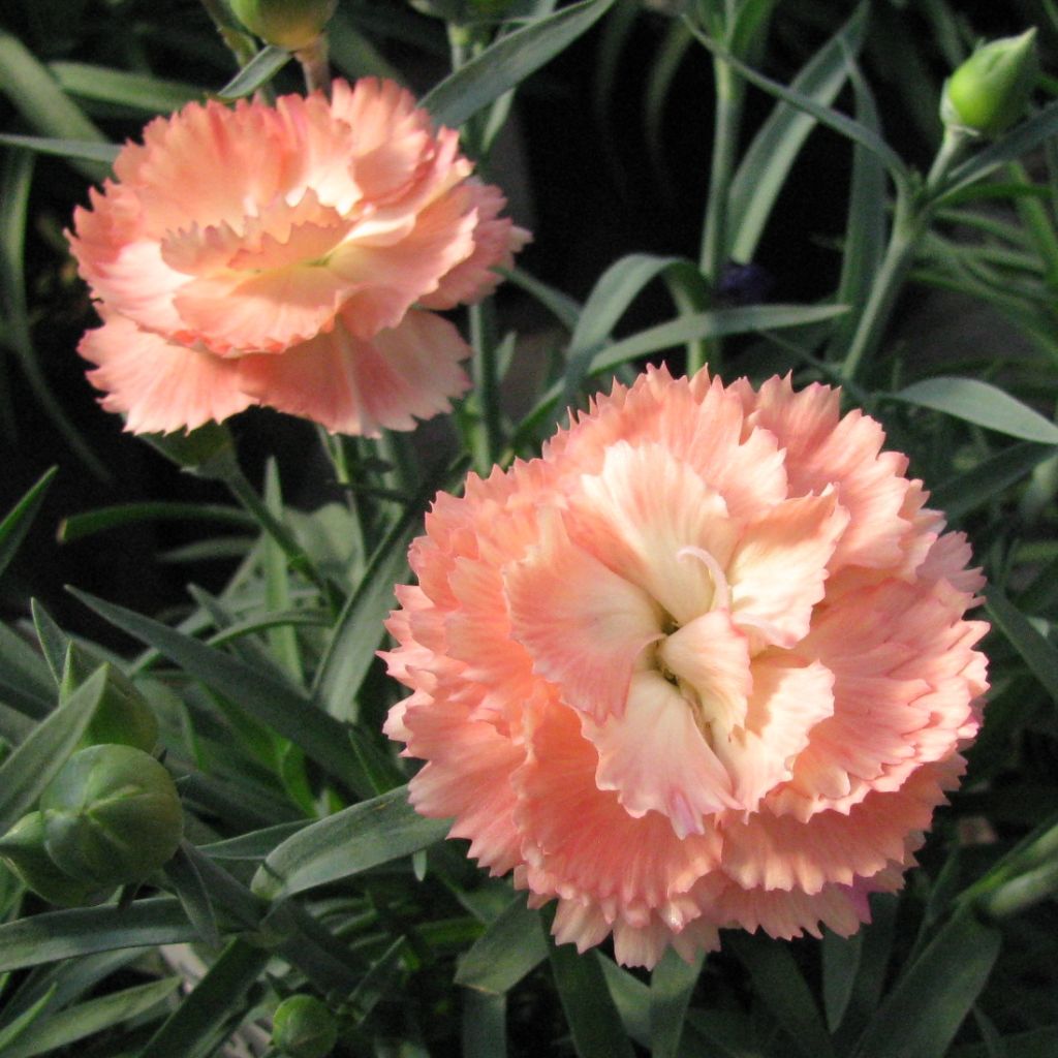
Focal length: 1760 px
Identify the one closer to the camera: the green flower bud at (112, 816) or the green leaf at (246, 690).
Answer: The green flower bud
Which one is deeper in the image, the point at (136, 848) or the pink petal with white base at (363, 376)?
Answer: The pink petal with white base at (363, 376)
Find the distance between the point at (458, 99) and the camera. In metres, please. Round it.
Answer: Around 0.17 meters
the camera and the point at (441, 761) less than 0.3 meters apart? Return a boolean.
Answer: True
please estimate depth for the point at (1014, 75)
In metres, please. Round it.
Answer: Around 0.17 meters
